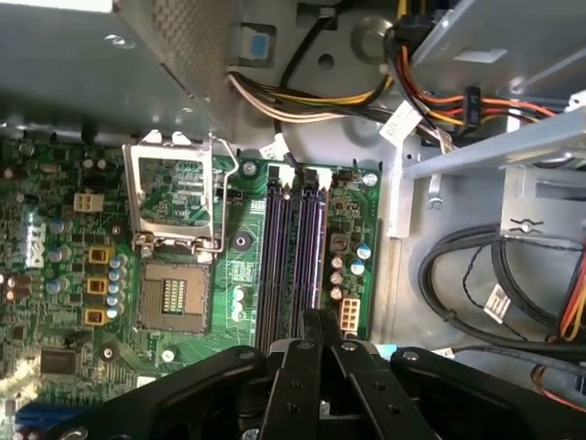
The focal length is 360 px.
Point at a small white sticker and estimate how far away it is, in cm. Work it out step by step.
Position in the image: (406, 118)
Edges: (388, 139), (413, 109)
Apparent size = √((413 − 388)² + (139 − 109)²) = 39 px
Real size ≈ 1.9 cm
Depth = focal length × real size / apparent size = 360 × 1.9 / 39 = 17.5 cm
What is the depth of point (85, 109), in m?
0.161
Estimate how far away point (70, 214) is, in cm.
20.9
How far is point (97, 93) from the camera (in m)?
0.133
